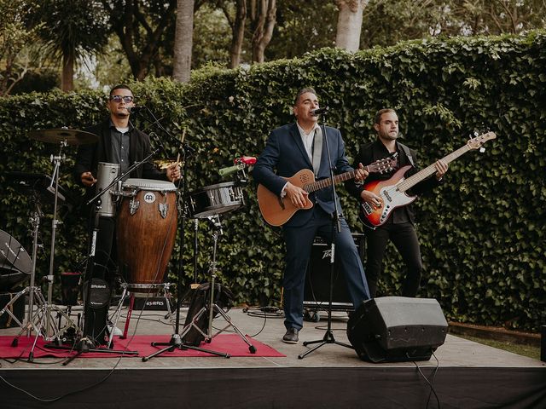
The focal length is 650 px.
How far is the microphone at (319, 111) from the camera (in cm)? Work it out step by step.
Edges: (310, 112), (328, 109)
Physical size across the line of sight ~ 14.5 cm
Apparent size = sqrt((328 - 310)**2 + (112 - 109)**2) = 18 px
Distance = focal length * physical size / apparent size = 650 * 14.5 / 18 = 523.6 cm
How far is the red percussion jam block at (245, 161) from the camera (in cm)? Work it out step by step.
Edges: (234, 159), (256, 161)
Physical size across the line of sight ~ 19.4 cm
Apparent size = sqrt((256 - 234)**2 + (161 - 159)**2) = 22 px
Distance = focal length * physical size / apparent size = 650 * 19.4 / 22 = 573.2 cm
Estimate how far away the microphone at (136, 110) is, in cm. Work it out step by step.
Edges: (128, 111), (146, 107)
Physical size across the line of sight ~ 12.7 cm
Apparent size = sqrt((146 - 128)**2 + (111 - 107)**2) = 18 px
Distance = focal length * physical size / apparent size = 650 * 12.7 / 18 = 458.6 cm
